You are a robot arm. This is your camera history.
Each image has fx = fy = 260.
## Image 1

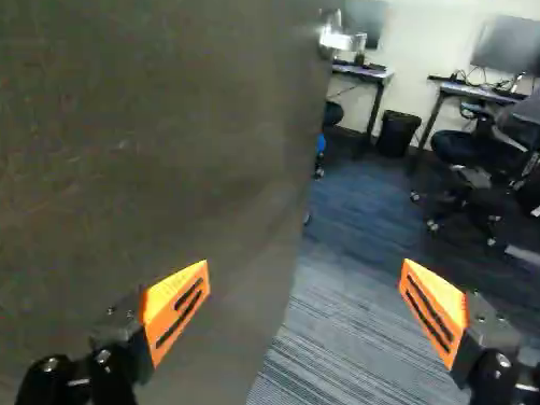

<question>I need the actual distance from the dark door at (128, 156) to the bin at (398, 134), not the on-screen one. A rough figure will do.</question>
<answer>279 cm</answer>
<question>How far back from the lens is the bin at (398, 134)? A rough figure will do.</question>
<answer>250 cm</answer>
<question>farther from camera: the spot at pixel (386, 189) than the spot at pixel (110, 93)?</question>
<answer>Yes</answer>
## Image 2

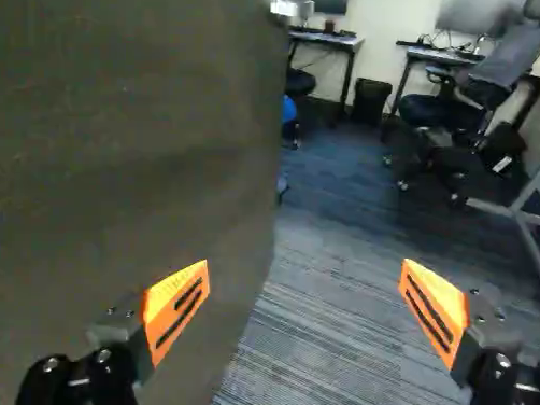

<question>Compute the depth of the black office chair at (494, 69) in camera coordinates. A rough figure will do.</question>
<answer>144 cm</answer>
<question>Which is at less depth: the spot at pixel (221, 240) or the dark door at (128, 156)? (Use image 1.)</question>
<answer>The dark door at (128, 156)</answer>
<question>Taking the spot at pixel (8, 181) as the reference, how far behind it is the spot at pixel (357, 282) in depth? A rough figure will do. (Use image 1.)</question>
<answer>110 cm</answer>
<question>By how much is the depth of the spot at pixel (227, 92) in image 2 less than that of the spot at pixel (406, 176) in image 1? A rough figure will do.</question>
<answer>181 cm</answer>
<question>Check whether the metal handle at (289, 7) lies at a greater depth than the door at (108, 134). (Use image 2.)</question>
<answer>Yes</answer>
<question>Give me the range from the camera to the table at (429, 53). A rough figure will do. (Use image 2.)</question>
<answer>200 cm</answer>
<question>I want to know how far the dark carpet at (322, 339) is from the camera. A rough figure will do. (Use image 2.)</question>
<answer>96 cm</answer>
